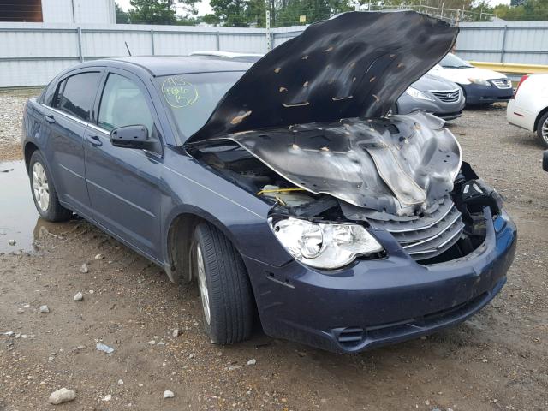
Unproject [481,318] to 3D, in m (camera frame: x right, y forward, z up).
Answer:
(1.35, 3.63, -0.73)

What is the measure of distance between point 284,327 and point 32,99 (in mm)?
4214

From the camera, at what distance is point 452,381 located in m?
2.97

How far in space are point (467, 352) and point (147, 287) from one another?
2.25m

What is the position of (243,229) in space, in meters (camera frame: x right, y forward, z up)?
(-0.16, 2.88, -0.13)

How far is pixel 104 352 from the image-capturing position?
328 cm

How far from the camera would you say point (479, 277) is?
2938 mm

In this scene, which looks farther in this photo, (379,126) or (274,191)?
(379,126)

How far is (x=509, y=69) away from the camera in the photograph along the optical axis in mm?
17281

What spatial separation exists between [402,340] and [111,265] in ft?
8.63

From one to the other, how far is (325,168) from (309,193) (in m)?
0.17

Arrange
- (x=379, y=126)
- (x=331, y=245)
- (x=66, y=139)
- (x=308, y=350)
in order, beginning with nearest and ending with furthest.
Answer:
(x=331, y=245) < (x=308, y=350) < (x=379, y=126) < (x=66, y=139)

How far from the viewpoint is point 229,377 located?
3021mm

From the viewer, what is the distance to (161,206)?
11.4 feet

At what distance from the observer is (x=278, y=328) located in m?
2.85

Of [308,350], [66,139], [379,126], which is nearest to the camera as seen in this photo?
[308,350]

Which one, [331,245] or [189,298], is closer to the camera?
[331,245]

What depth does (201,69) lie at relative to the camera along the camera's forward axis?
4180 mm

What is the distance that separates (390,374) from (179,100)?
223cm

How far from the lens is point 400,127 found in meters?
3.92

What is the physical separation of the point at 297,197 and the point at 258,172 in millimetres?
416

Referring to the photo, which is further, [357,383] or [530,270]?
[530,270]

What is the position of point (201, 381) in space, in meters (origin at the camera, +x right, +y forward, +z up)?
(-0.39, 2.99, -0.94)
